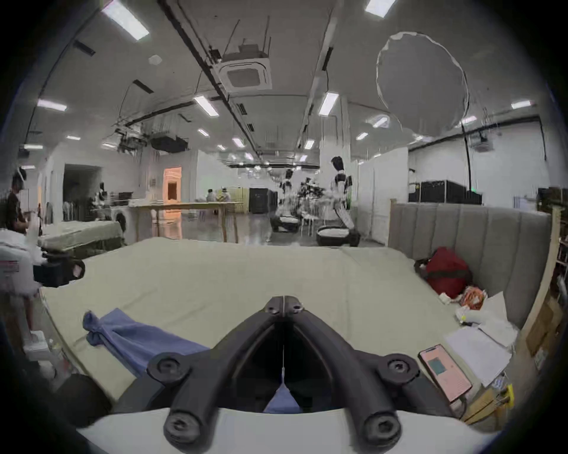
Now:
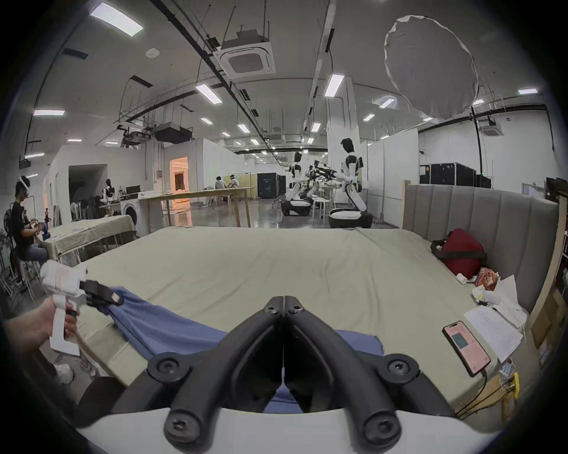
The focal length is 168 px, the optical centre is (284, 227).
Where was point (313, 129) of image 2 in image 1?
[307, 147]
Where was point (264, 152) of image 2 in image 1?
[257, 167]
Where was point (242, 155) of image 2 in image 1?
[236, 169]
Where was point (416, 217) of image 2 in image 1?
[401, 236]
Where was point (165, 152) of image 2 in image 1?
[160, 161]
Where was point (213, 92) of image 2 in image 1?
[210, 104]
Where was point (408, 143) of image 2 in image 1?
[397, 161]
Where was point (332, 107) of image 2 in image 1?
[325, 125]
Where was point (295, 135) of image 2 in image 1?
[288, 152]
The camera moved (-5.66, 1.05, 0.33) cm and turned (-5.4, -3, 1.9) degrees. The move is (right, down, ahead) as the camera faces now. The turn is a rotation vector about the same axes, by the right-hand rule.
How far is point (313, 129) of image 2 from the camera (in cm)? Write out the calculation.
In image 1: (307, 147)
Lens distortion: too large to triangulate
Depth by eye ~ 657.9 cm
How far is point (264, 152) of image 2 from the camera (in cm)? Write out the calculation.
In image 1: (257, 167)
Lens distortion: too large to triangulate
Depth by eye ~ 779.5 cm
